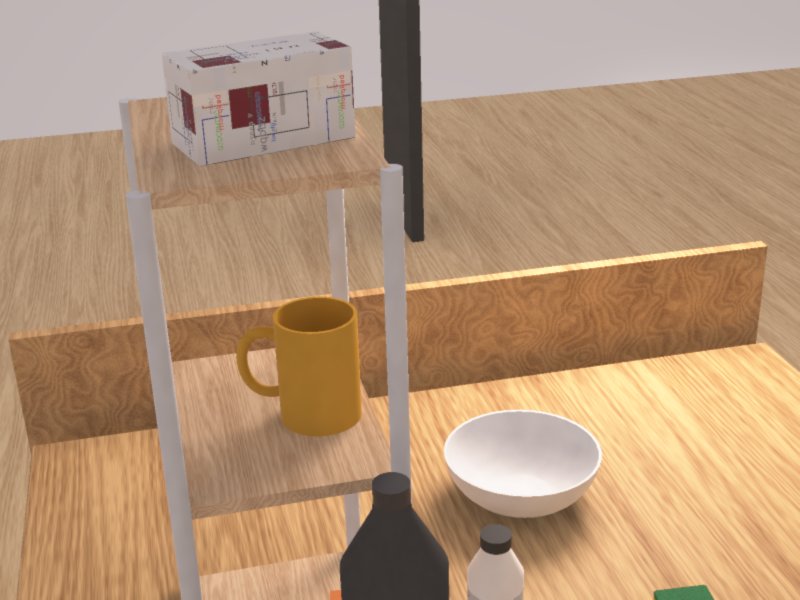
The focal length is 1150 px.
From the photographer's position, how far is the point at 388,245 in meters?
0.856

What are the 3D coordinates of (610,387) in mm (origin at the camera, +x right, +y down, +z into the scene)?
(298, 124, 1623)

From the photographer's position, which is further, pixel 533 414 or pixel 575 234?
pixel 575 234

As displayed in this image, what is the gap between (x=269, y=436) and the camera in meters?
1.009

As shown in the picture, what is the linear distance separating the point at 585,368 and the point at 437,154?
3359 millimetres

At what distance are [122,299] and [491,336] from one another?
7.500 ft

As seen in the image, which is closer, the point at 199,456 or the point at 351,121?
the point at 351,121

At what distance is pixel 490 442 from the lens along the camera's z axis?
1.446m

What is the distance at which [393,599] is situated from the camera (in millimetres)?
879

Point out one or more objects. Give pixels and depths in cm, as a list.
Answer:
- bowl (522, 462): 144.1 cm
- box (259, 96): 85.2 cm

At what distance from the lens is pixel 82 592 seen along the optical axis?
1.254 metres

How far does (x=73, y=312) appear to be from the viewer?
3630mm

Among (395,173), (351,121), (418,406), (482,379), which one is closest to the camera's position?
(395,173)

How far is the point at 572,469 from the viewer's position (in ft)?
4.614

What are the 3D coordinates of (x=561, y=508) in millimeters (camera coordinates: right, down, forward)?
(186, 240, 1319)

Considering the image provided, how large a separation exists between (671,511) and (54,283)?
2903mm

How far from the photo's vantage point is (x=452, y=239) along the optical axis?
4.087 meters

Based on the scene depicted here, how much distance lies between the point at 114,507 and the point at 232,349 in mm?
287
